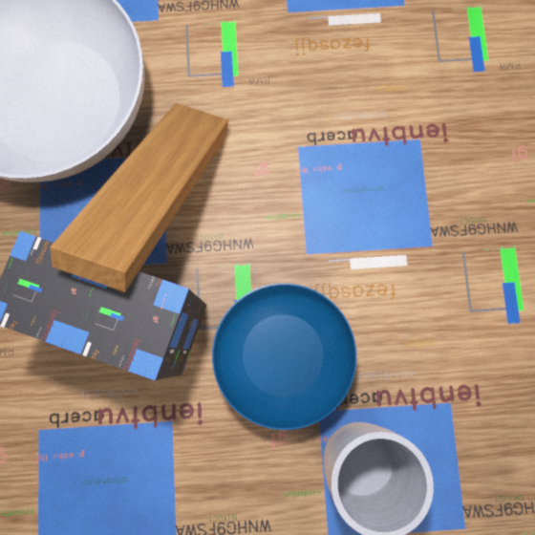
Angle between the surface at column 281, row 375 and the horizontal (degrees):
0 degrees
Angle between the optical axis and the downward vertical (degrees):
9 degrees
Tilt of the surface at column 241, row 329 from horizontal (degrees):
38 degrees
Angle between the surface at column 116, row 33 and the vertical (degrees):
35 degrees
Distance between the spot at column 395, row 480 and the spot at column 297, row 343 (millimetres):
116 mm
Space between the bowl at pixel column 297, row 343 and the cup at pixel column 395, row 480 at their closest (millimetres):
15 mm
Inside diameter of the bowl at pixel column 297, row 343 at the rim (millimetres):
97 mm
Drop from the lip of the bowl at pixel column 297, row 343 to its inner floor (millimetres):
30 mm
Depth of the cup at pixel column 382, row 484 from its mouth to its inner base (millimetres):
73 mm
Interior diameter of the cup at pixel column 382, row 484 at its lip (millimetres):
52 mm
